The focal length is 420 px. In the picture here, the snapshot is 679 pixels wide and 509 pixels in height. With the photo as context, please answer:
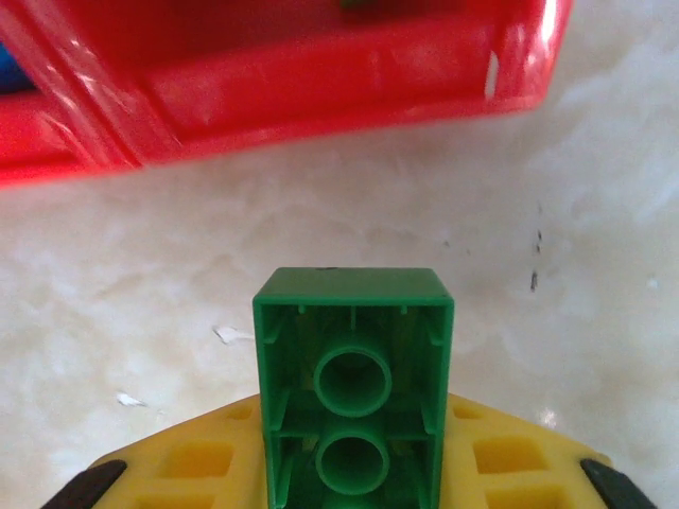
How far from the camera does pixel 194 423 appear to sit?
76 millimetres

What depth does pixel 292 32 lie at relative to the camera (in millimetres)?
146

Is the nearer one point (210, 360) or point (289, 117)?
point (289, 117)

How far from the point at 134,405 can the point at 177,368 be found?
0.025 metres

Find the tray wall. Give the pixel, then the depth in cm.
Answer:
(297, 74), 10.8 cm

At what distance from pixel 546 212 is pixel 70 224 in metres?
0.181

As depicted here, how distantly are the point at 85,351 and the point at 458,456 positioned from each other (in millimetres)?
160

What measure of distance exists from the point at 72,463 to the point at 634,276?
23.2 cm

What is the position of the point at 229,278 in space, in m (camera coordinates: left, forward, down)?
(0.042, 0.160, 0.007)

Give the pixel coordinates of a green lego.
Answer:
(353, 366)

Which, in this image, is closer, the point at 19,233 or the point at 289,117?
the point at 289,117

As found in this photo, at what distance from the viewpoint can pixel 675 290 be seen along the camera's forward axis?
0.144 meters

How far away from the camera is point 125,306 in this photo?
16.5cm

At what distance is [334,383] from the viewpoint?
0.249 feet

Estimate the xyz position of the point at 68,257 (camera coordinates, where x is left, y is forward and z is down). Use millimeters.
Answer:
(109, 166, -1)

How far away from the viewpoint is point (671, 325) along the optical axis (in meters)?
0.145

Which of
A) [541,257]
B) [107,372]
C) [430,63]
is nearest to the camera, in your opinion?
[430,63]

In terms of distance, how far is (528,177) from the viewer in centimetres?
14.5

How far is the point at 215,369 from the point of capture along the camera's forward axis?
0.536ft
